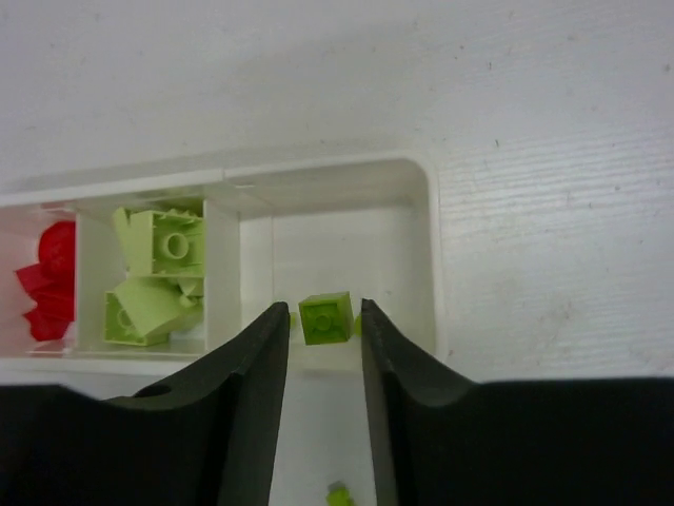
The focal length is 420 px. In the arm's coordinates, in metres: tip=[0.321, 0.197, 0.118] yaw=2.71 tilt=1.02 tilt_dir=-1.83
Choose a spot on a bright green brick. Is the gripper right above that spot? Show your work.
Bright green brick: pixel (326, 315)
Where the gripper would land: (324, 309)
Offset right in the picture ≈ 0.002 m
Offset up in the picture ≈ -0.002 m
Picture right, in the arm's axes = (cos(yaw), sin(yaw)) = (cos(2.71), sin(2.71)) = (-0.908, 0.418)
Picture up, in the arm's axes = (-sin(yaw), cos(yaw)) = (-0.418, -0.908)
Move = offset right * picture right + offset up * picture up = 0.002 * (-0.908, 0.418) + (-0.002) * (-0.418, -0.908) = (-0.001, 0.003) m
Goal = tip + move = (0.321, 0.197) + (-0.001, 0.003) = (0.320, 0.200) m
Length of the move = sqrt((-0.001)^2 + 0.003^2) = 0.003 m
Lined up (within 0.02 m)? 0.003 < 0.02, so yes
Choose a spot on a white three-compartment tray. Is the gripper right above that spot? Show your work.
White three-compartment tray: pixel (302, 229)
Where the gripper would land: (324, 309)
Offset right in the picture ≈ -0.041 m
Offset up in the picture ≈ 0.047 m
Picture right, in the arm's axes = (cos(yaw), sin(yaw)) = (cos(2.71), sin(2.71)) = (-0.908, 0.418)
Picture up, in the arm's axes = (-sin(yaw), cos(yaw)) = (-0.418, -0.908)
Move = offset right * picture right + offset up * picture up = -0.041 * (-0.908, 0.418) + 0.047 * (-0.418, -0.908) = (0.018, -0.060) m
Goal = tip + move = (0.321, 0.197) + (0.018, -0.060) = (0.339, 0.137) m
Length of the move = sqrt(0.018^2 + (-0.060)^2) = 0.063 m
Lined up (within 0.02 m)? 0.063 >= 0.02, so no
